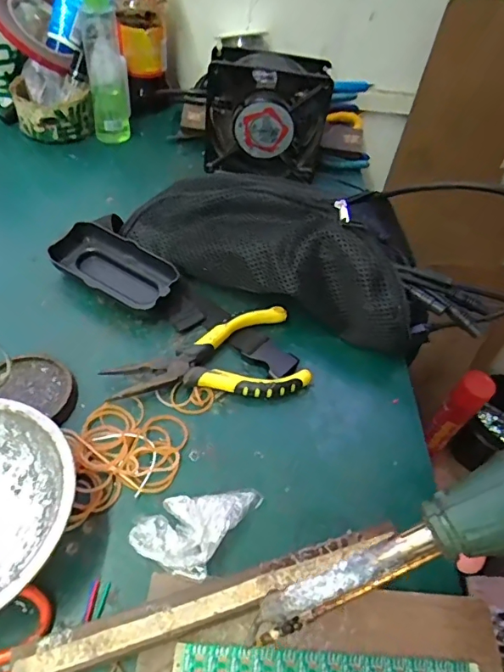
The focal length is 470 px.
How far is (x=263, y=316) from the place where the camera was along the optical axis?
0.396m

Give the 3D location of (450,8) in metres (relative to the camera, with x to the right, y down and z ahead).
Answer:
(0.236, -0.387, 0.561)

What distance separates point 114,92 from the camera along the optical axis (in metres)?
0.525

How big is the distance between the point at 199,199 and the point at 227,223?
3.5 cm

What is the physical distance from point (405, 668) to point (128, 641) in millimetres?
148

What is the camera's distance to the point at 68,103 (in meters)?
0.514

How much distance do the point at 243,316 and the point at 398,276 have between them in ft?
0.410

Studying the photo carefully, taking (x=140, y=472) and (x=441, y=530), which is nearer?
(x=441, y=530)

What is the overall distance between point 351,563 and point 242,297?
0.829 ft

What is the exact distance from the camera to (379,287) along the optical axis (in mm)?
369

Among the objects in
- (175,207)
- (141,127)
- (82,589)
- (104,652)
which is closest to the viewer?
(104,652)

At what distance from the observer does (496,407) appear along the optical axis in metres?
1.103

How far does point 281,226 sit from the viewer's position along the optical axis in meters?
0.391

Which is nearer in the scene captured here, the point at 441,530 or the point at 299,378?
the point at 441,530

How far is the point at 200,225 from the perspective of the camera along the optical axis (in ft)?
1.327

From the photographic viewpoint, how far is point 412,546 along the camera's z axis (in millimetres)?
207

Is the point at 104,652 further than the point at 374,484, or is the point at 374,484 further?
the point at 374,484

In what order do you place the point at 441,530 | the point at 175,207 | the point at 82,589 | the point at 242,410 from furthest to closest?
1. the point at 175,207
2. the point at 242,410
3. the point at 82,589
4. the point at 441,530

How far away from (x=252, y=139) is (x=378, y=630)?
0.444 metres

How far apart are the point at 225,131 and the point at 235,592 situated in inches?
17.65

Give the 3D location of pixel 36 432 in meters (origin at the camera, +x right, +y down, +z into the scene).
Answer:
(-0.133, 0.059, 0.292)

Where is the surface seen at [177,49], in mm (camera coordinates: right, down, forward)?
(-95, -366, 606)

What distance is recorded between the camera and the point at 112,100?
1.747ft
